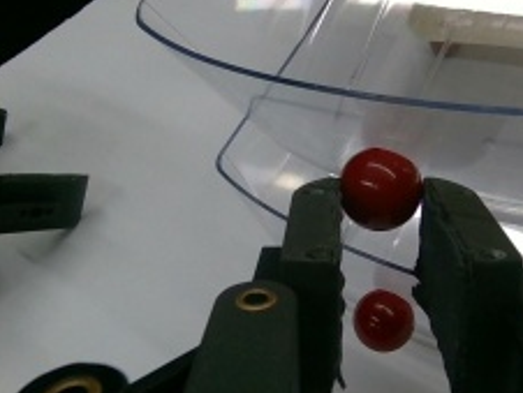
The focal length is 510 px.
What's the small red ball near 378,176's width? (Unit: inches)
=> About 0.7 inches.
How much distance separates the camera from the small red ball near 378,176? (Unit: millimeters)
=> Looks like 101 millimeters.
